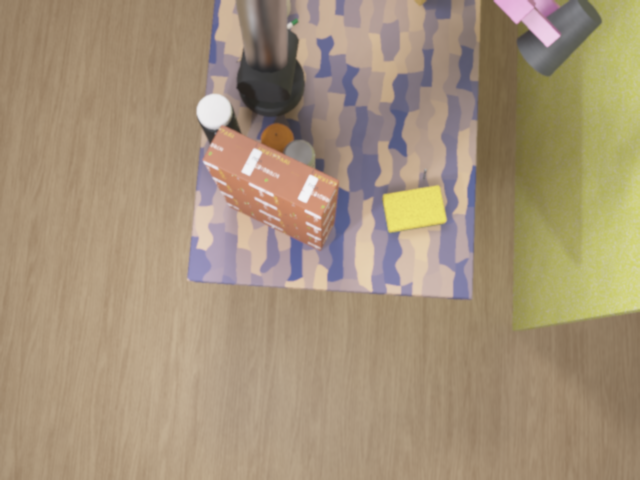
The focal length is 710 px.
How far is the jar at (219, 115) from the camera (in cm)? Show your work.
Physical span ≈ 5.9 cm
Edge pixels: (199, 123), (233, 111)
Apparent span = √((233 − 199)² + (123 − 111)²) = 36 px
Distance from the camera = focal length × physical span / apparent span = 710 × 5.9 / 36 = 116.4 cm
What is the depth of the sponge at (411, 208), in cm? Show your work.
Physical span ≈ 10.6 cm
Edge pixels: (385, 213), (443, 204)
Apparent span = √((443 − 385)² + (213 − 204)²) = 59 px
Distance from the camera = focal length × physical span / apparent span = 710 × 10.6 / 59 = 127.6 cm
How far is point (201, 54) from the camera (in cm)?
205.0
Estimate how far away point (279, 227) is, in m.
1.245
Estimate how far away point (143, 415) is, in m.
1.873
